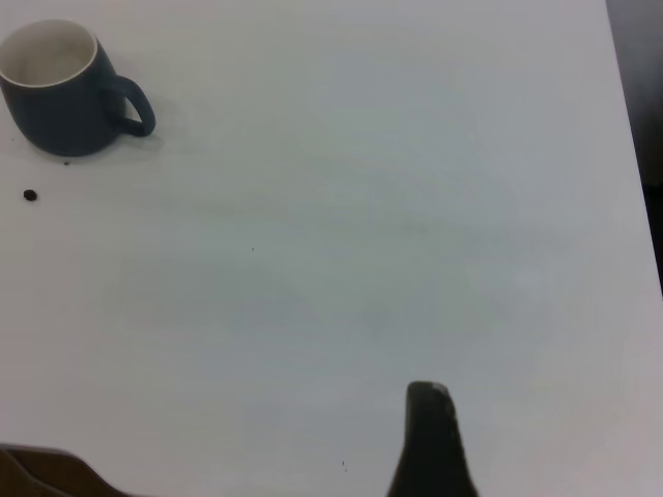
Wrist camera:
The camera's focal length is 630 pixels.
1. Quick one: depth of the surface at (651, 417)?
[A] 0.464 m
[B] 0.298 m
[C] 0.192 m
A
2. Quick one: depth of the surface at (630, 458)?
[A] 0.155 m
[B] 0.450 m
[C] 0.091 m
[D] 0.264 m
B
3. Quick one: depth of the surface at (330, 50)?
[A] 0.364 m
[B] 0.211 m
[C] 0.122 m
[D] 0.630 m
D
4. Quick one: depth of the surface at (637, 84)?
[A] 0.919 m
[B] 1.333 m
A
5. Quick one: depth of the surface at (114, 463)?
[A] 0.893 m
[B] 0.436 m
B
